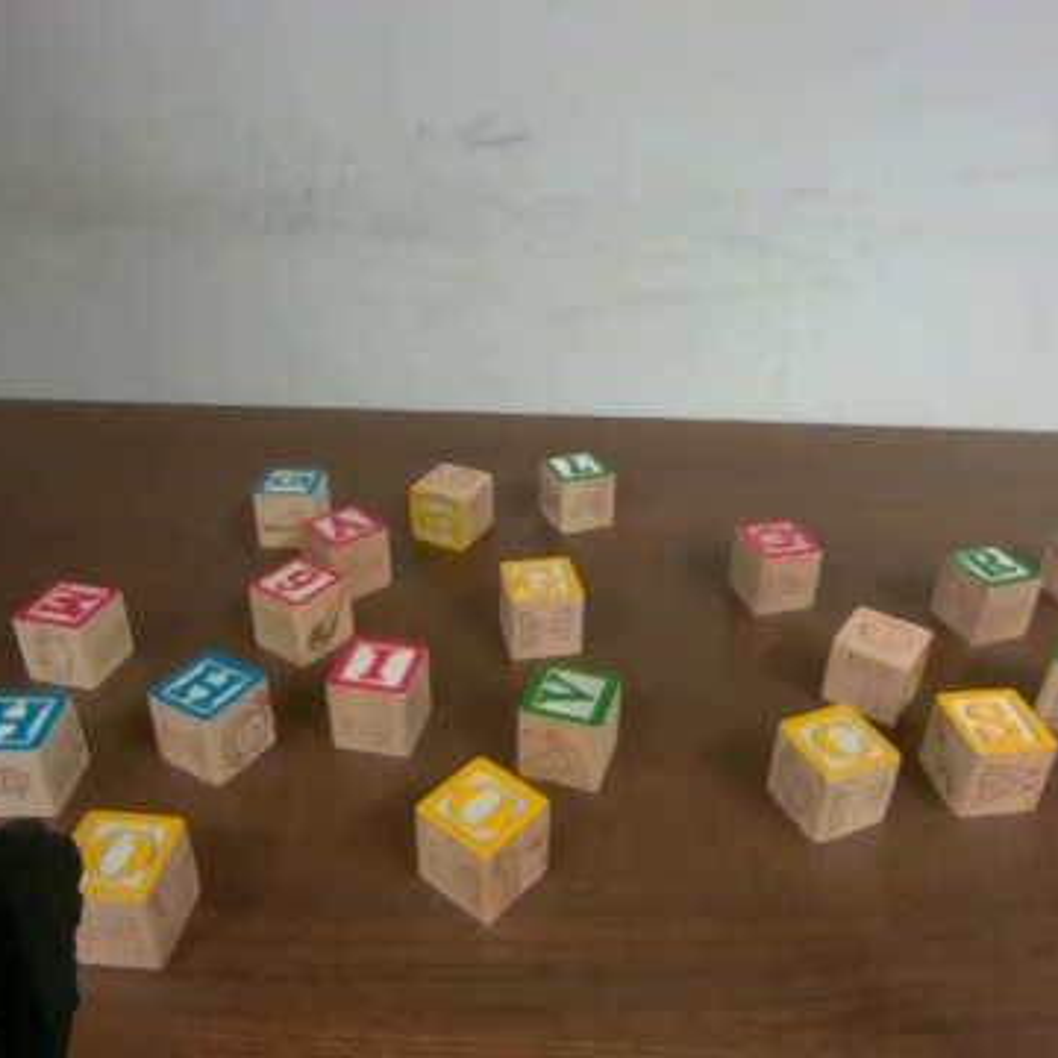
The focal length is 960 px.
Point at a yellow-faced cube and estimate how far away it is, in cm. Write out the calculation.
Pixel: (988, 753)
Edge pixels: (921, 753), (1056, 753)
Apparent size = 1056 - 921 = 135 px
Actual size ≈ 4.5 cm
Depth = focal length * actual size / apparent size = 960 * 4.5 / 135 = 32.0 cm
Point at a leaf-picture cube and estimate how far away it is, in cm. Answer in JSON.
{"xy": [22, 750], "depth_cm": 30.8}
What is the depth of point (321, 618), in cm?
40.1
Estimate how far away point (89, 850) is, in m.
0.091
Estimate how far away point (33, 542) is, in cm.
48.7
